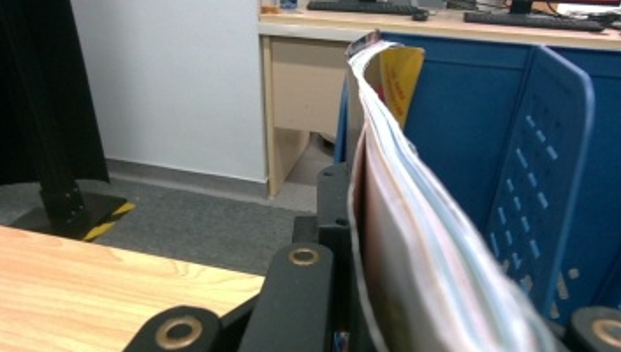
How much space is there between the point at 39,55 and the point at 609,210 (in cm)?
151.0

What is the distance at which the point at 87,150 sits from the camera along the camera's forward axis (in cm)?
140.1

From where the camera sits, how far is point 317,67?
1.34 meters

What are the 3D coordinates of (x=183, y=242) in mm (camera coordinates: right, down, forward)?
(-448, 234, 1376)

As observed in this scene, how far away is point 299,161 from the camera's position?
194.6 centimetres

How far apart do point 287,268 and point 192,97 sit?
1528 millimetres

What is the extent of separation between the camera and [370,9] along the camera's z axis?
56.12 inches

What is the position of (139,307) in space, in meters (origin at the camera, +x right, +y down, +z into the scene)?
(-0.169, 0.130, 0.385)

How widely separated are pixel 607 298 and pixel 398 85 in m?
0.19

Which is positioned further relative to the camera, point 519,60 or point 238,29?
point 238,29

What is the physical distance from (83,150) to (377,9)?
47.11 inches

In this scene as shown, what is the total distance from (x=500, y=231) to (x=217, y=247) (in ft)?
4.09

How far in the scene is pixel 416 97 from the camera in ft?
0.70

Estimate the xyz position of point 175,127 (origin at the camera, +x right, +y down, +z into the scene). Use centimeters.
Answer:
(-55.4, -19.9, 158.3)

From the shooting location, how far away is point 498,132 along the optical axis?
21.1 cm

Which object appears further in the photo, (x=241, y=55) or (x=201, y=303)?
(x=241, y=55)

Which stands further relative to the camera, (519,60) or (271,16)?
(271,16)

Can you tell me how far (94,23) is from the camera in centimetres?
144.2

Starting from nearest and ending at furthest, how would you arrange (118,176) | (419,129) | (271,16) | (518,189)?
(518,189) < (419,129) < (271,16) < (118,176)

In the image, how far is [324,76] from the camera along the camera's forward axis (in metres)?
1.35

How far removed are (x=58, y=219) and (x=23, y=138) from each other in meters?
0.32

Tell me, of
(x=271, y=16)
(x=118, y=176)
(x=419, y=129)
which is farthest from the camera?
(x=118, y=176)

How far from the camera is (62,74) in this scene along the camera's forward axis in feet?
4.15
